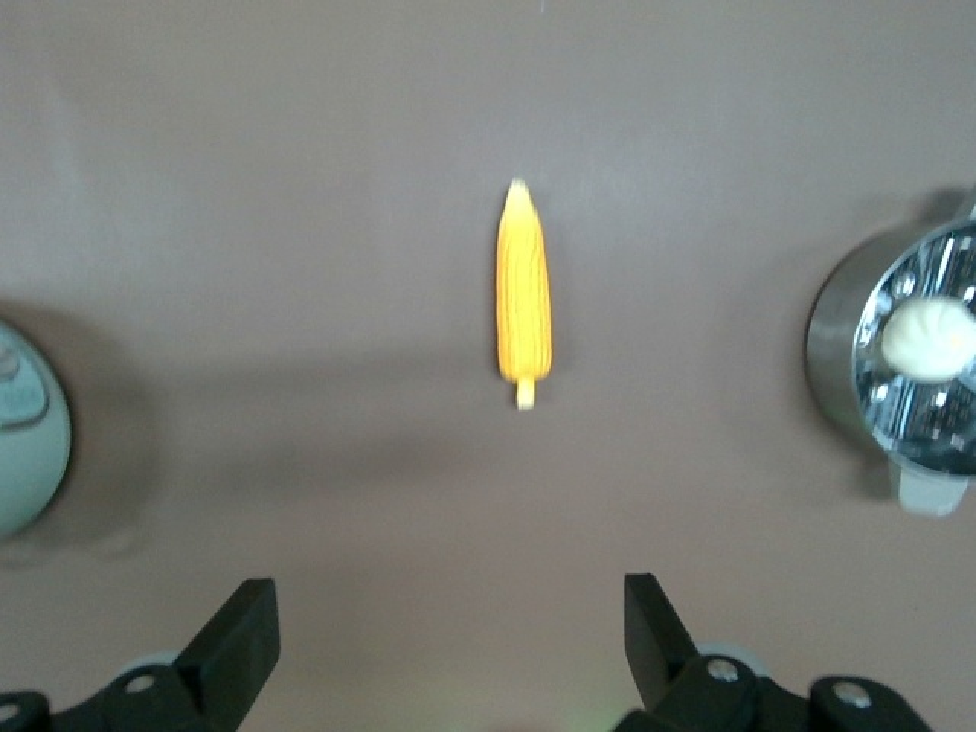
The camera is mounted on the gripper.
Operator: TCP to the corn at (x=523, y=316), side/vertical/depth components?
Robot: right 4.3 cm, then up 6.3 cm, then forward 37.7 cm
